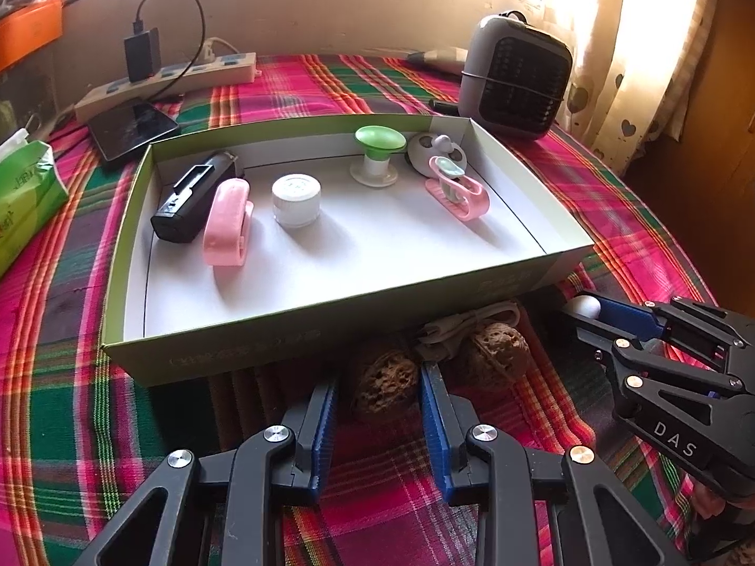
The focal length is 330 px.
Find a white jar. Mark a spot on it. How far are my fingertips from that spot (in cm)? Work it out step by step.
Where the fingertips would meet: pixel (377, 373), depth ≈ 13.1 cm
White jar: pixel (296, 200), depth ≈ 15.9 cm
Ahead = object depth − fingertip depth = 15.9 − 13.1 = 2.8 cm
Right of the fingertips ≈ -4.2 cm
Down from the fingertips ≈ -8.0 cm
Total distance = √(ahead² + right² + down²) = √(2.8² + (-4.2)² + (-8.0)²) = 9.5 cm
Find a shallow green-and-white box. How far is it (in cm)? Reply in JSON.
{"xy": [252, 347], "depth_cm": 11.0}
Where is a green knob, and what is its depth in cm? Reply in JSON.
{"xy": [375, 151], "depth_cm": 18.7}
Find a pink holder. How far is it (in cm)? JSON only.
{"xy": [455, 188], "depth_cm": 19.2}
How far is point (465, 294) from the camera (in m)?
0.14
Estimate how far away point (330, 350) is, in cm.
13.3
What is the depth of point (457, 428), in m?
0.08
